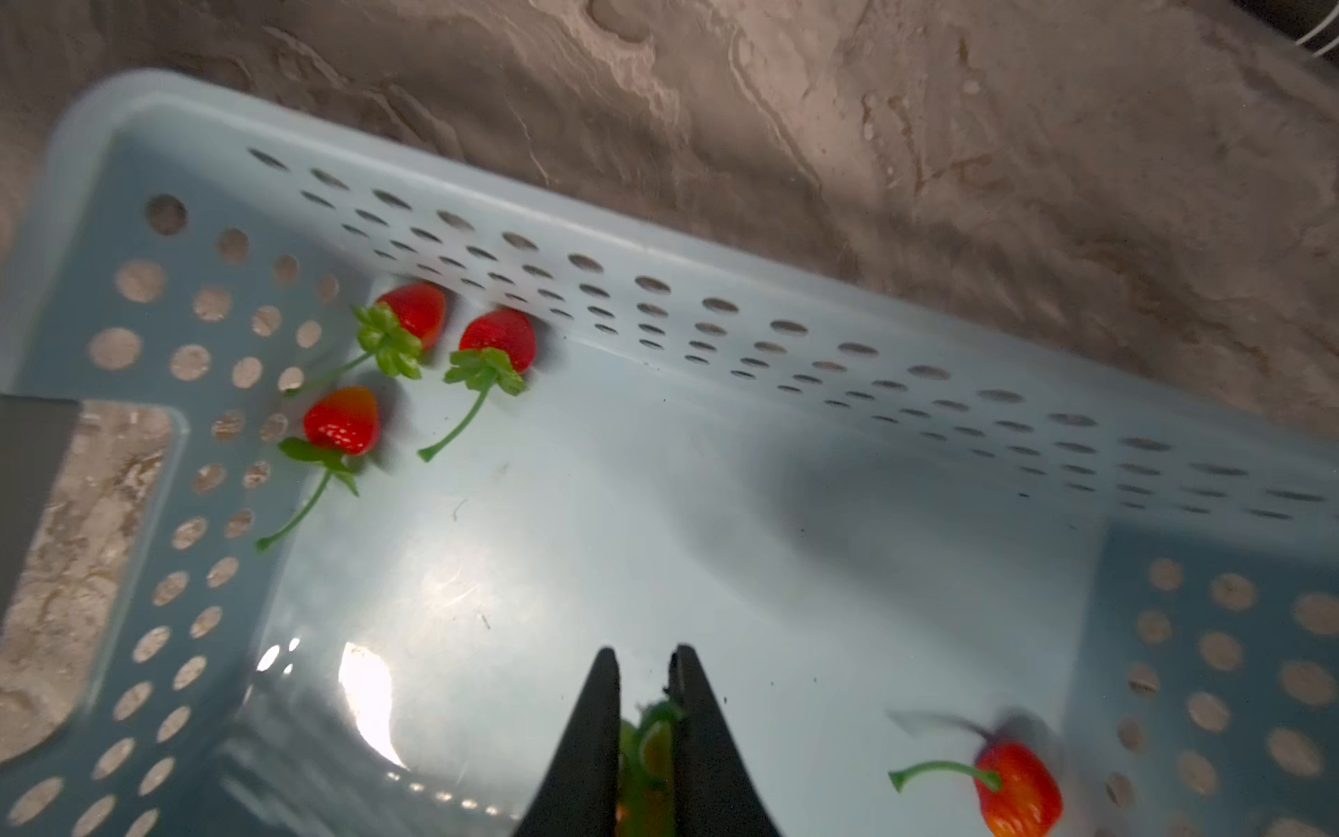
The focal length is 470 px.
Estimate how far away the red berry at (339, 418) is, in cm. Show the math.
True span ≈ 2.1 cm
Edge pixels: (335, 390), (346, 453)
Span in the image = √((346 - 335)² + (453 - 390)²) = 64 px
Distance from the camera = focal length · true span / span in the image = 470 · 2.1 / 64 = 15.4 cm
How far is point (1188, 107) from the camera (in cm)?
17.6
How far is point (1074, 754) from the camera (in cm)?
15.7
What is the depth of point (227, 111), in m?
0.10
